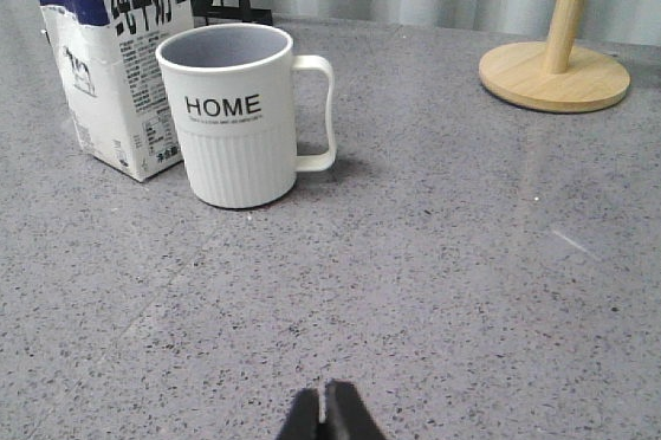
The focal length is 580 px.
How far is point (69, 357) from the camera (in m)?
0.287
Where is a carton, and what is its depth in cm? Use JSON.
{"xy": [104, 40], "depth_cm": 34.9}
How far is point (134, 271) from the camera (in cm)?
33.9
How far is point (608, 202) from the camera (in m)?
0.372
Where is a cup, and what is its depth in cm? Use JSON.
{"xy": [226, 71], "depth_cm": 31.6}
